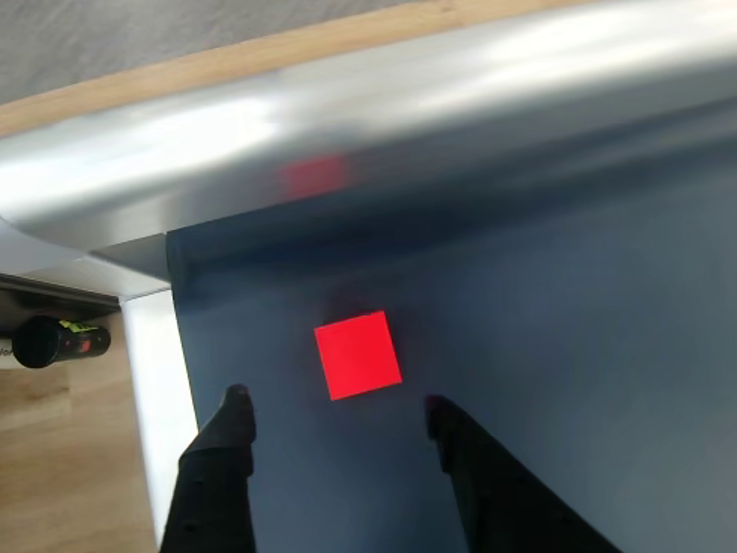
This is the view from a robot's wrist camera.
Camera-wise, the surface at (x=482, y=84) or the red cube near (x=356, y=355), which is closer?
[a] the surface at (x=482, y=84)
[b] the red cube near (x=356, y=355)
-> a
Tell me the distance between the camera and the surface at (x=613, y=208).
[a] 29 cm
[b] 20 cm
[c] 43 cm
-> b
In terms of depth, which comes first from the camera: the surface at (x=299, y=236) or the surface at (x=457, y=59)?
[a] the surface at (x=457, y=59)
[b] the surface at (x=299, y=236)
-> a
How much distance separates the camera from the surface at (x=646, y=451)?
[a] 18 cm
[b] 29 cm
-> a
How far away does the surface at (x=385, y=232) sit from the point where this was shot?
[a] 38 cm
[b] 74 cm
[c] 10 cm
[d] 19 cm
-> d
